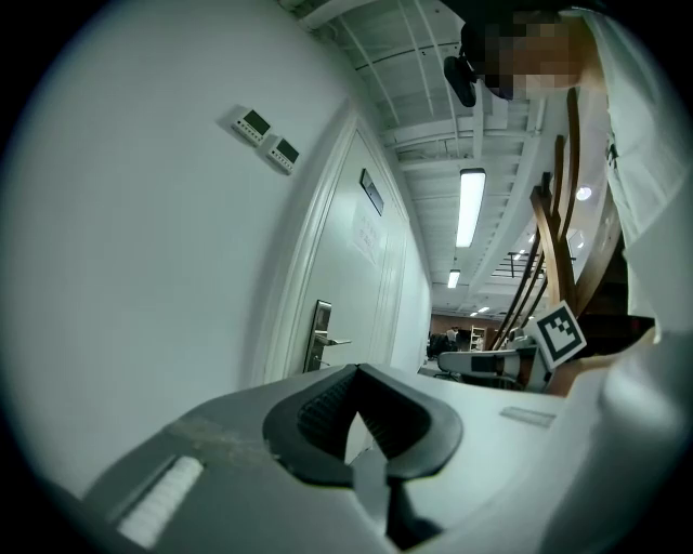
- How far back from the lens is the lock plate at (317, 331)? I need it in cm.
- Approximately 53.8 cm
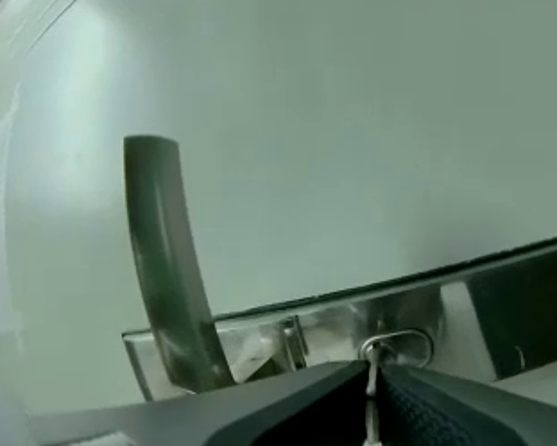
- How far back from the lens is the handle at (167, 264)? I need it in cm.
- Approximately 12.0 cm
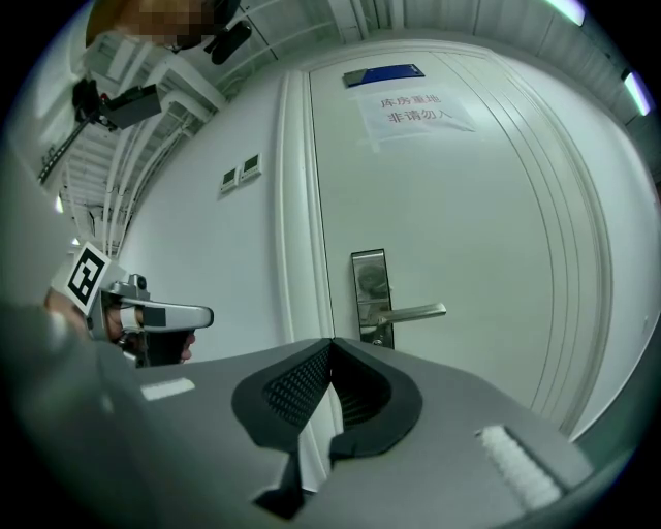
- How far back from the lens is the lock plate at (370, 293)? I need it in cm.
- Approximately 31.0 cm
